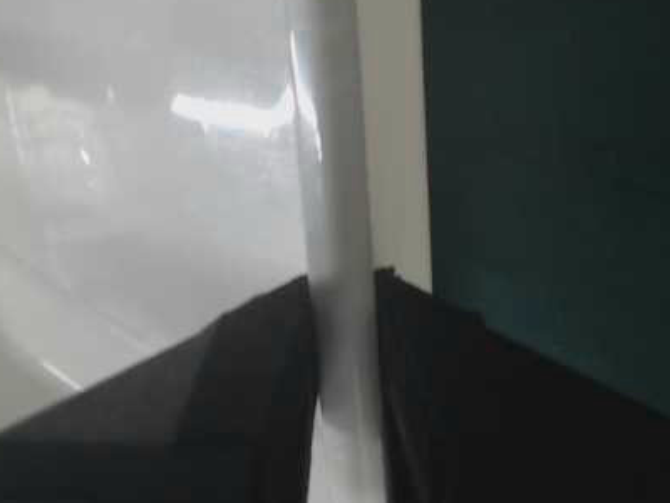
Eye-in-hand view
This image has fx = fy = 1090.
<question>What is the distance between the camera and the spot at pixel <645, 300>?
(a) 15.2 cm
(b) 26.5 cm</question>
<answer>a</answer>
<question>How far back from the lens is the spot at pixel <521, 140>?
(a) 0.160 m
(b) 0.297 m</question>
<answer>a</answer>
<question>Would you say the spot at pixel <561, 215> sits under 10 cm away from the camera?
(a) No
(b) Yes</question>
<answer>a</answer>
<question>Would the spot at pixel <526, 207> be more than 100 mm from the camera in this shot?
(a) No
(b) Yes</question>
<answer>b</answer>
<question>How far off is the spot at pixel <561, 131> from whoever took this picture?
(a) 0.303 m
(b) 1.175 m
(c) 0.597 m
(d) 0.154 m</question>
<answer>d</answer>
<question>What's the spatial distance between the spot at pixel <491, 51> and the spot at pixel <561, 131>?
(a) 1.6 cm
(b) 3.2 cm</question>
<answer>a</answer>
